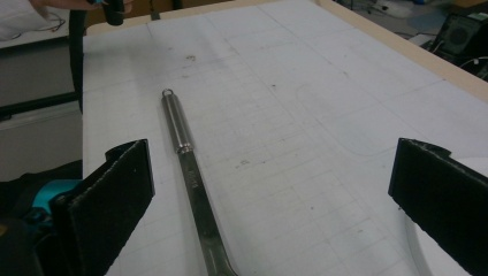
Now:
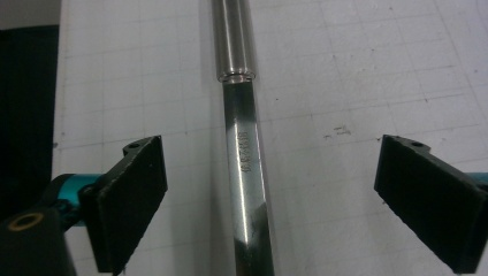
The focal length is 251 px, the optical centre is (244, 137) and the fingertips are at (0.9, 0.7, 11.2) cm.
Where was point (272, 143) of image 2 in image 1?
[209, 176]
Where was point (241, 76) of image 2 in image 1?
[186, 148]
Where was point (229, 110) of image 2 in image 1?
[183, 165]
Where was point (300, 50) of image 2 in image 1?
[216, 132]
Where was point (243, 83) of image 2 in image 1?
[188, 151]
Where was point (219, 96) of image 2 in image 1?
[177, 161]
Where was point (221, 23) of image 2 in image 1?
[171, 124]
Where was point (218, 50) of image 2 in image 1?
[172, 137]
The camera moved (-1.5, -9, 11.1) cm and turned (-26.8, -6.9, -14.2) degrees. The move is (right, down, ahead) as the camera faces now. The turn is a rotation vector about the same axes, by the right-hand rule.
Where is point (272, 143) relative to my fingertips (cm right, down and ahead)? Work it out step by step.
In image 1: (209, 176)
Lens distortion: small
Without the rotation = (209, 176) rotated by (26.8, 6.9, 14.2) degrees = (245, 50)
Shift in y = 50 - 143 = -93 px
Pixels from centre = 50 - 137 = -87 px
Depth = (focal length * move down - pixels from centre * move ahead) / shift = (251 * (-9) - (-87) * 11.1) / (-93) = (-2259 - (-965.7)) / (-93) = -1293.3 / (-93) = 13.9 cm
Right of the camera = (x - centre x) * depth / focal length = (272 - 244) * 13.9 / 251 = 1.6 cm
Down from the camera = (y - centre y) * depth / focal length = (143 - 137) * 13.9 / 251 = 0.3 cm
Offset = (right, down, depth) - fingertips = (1.6, 0.3, 13.9) - (0.9, 0.7, 11.2) = (0.7, -0.4, 2.7) cm
Would the fingertips close on that exact spot? no
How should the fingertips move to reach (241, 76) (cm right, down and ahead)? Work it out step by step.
In image 1: (186, 148)
Lens distortion: small
Without the rotation = (186, 148) rotated by (26.8, 6.9, 14.2) degrees = (227, 13)
Shift in y = 13 - 76 = -63 px
Pixels from centre = 13 - 137 = -124 px
Depth = (focal length * move down - pixels from centre * move ahead) / shift = (251 * (-9) - (-124) * 11.1) / (-63) = (-2259 - (-1376.4)) / (-63) = -882.6 / (-63) = 14.0 cm
Right of the camera = (x - centre x) * depth / focal length = (241 - 244) * 14.0 / 251 = -0.2 cm
Down from the camera = (y - centre y) * depth / focal length = (76 - 137) * 14.0 / 251 = -3.4 cm
Offset = (right, down, depth) - fingertips = (-0.2, -3.4, 14.0) - (0.9, 0.7, 11.2) = (-1.1, -4.1, 2.8) cm
Would the fingertips close on that exact spot? no
